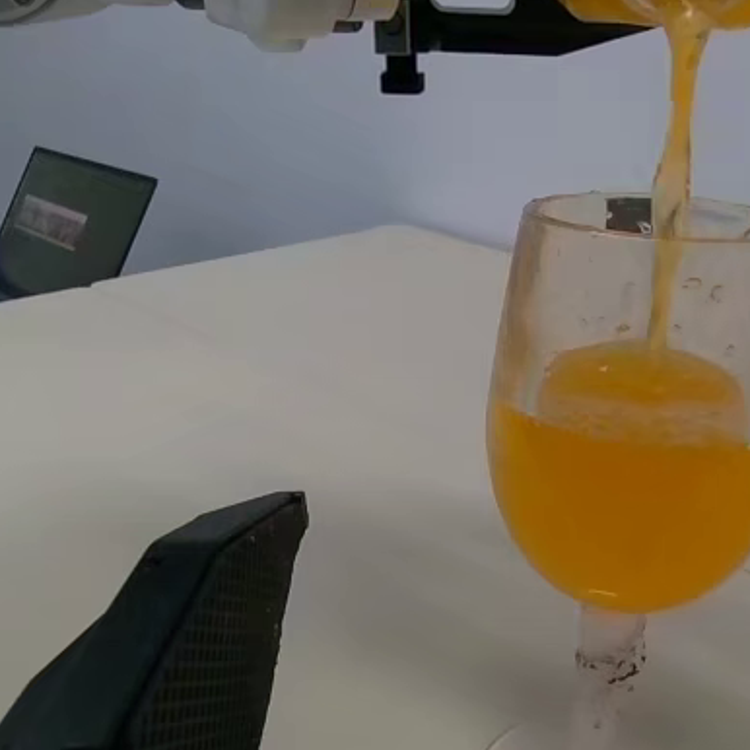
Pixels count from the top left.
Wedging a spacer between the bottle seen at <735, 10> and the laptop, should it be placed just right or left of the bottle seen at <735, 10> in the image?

Left.

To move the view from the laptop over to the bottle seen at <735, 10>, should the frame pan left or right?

Right.

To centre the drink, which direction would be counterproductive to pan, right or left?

Left.

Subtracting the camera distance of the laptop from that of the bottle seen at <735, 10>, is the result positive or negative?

Negative.

